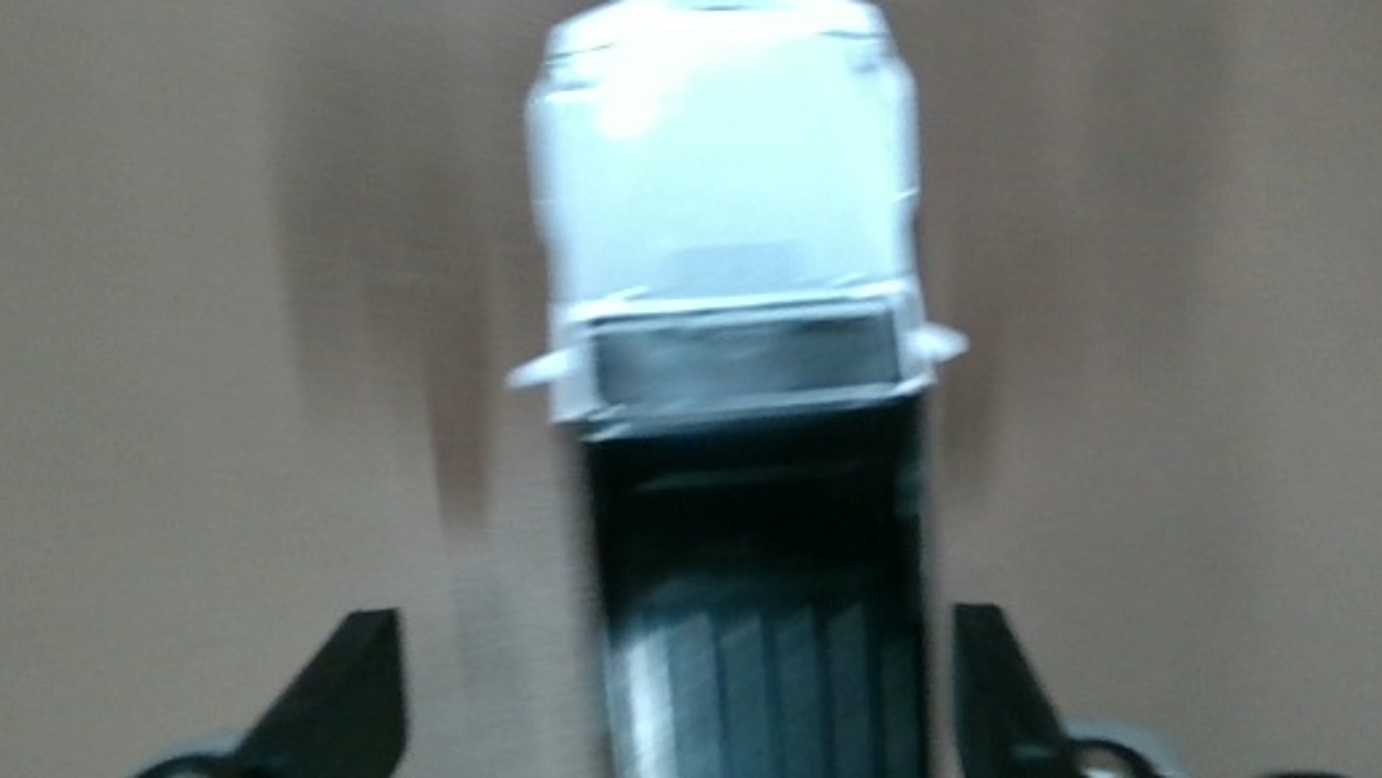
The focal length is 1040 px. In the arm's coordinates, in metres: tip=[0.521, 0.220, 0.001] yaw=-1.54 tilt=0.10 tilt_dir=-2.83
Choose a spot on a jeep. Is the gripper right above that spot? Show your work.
Jeep: pixel (725, 209)
Where the gripper would land: (681, 638)
Gap right in the picture ≈ 0.008 m
Gap up in the picture ≈ 0.073 m
Picture right, in the arm's axes = (cos(yaw), sin(yaw)) = (cos(-1.54), sin(-1.54)) = (0.031, -1.000)
Picture up, in the arm's axes = (-sin(yaw), cos(yaw)) = (1.000, 0.031)
Move = gap right × picture right + gap up × picture up = 0.008 × (0.031, -1.000) + 0.073 × (1.000, 0.031) = (0.073, -0.006) m
Goal = tip + move = (0.521, 0.220) + (0.073, -0.006) = (0.594, 0.214) m
Length of the move = √(0.073² + (-0.006)²) = 0.073 m
Lined up (within 0.02 m)? 0.073 ≥ 0.02, so no
